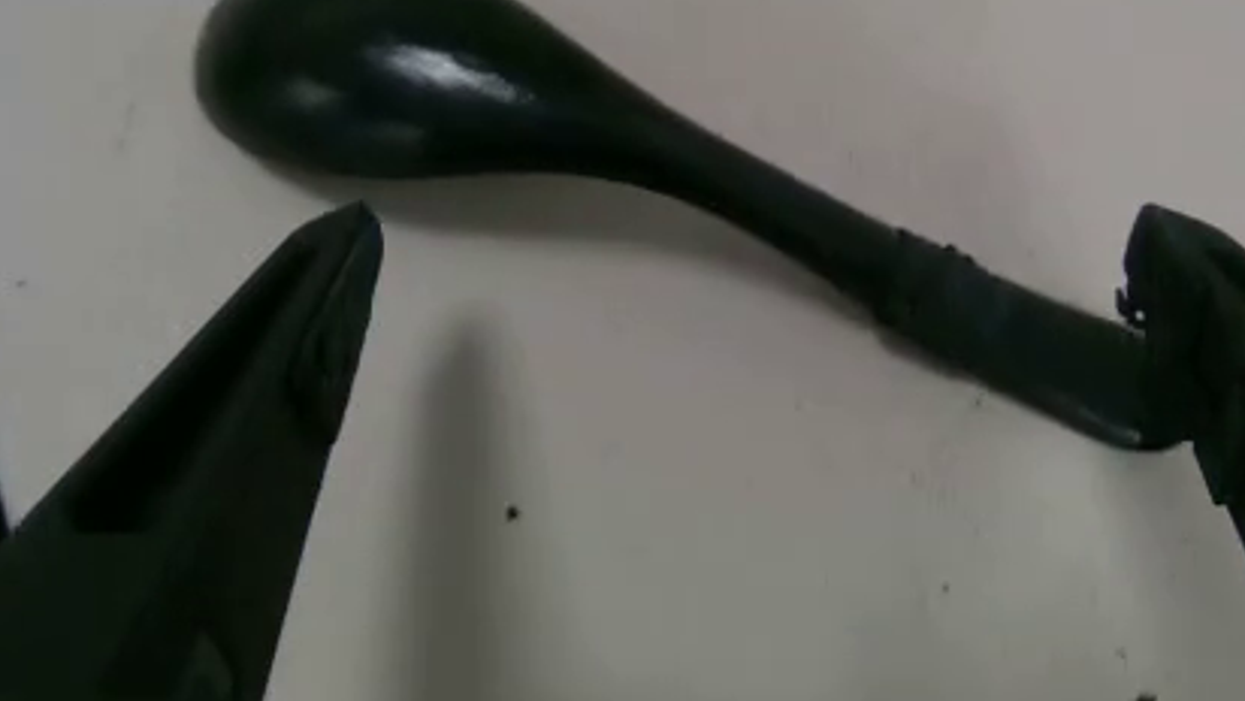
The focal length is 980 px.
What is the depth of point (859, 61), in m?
0.156
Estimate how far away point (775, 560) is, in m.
0.134
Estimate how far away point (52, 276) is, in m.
0.137
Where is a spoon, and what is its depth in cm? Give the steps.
Location: (379, 67)
Edge pixels: (213, 13), (1026, 287)
Span in the image = √((1026 − 213)² + (287 − 13)²) = 858 px
Physical span ≈ 12.4 cm
Distance from the camera = focal length × physical span / span in the image = 980 × 12.4 / 858 = 14.2 cm
